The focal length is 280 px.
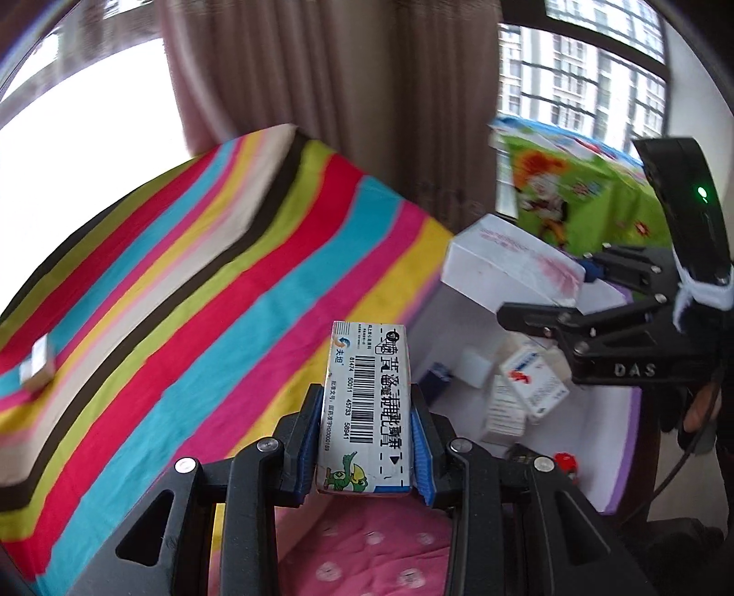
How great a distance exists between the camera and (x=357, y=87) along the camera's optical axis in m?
0.55

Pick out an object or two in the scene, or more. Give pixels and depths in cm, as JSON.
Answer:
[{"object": "pink quilted cover", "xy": [363, 550], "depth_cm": 16.9}, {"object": "narrow white medicine carton", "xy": [365, 404], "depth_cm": 9.9}]

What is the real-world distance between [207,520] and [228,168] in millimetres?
595

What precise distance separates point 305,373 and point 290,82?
59.7cm

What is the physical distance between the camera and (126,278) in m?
0.40

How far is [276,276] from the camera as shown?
1.122 ft

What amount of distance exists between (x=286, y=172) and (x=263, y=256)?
0.505 ft

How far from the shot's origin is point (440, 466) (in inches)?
2.70

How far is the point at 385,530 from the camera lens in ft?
0.60

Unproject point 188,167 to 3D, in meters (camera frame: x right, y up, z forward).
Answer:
(-0.414, 0.341, 0.513)

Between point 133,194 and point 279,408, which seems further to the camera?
point 133,194

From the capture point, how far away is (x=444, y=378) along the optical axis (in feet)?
0.99

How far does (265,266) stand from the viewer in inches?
14.14

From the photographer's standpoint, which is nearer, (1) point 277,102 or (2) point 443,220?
(1) point 277,102

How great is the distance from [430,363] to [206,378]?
24.7 centimetres

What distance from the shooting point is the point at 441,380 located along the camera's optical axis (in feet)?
0.99

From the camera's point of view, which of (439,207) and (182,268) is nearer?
(182,268)

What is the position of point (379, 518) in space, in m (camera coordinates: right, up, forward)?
(0.014, -0.173, 0.190)
